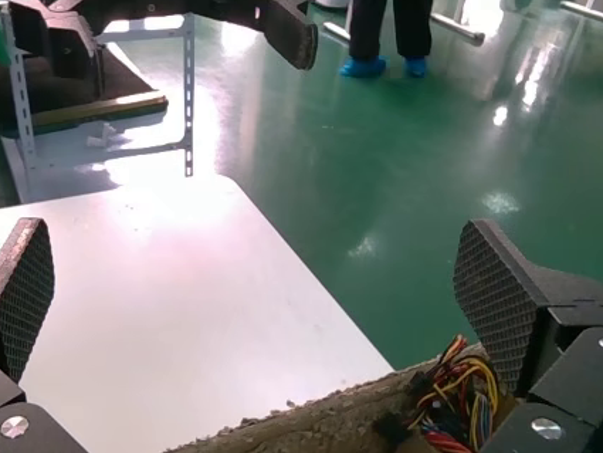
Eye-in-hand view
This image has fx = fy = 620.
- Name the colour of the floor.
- The floor is green.
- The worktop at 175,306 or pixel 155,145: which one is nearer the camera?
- The worktop at 175,306.
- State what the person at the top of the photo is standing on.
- The shiny floor
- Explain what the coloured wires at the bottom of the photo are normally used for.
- They are normally used to carry electrical power or signals.
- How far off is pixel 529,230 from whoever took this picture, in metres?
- 2.16 metres.
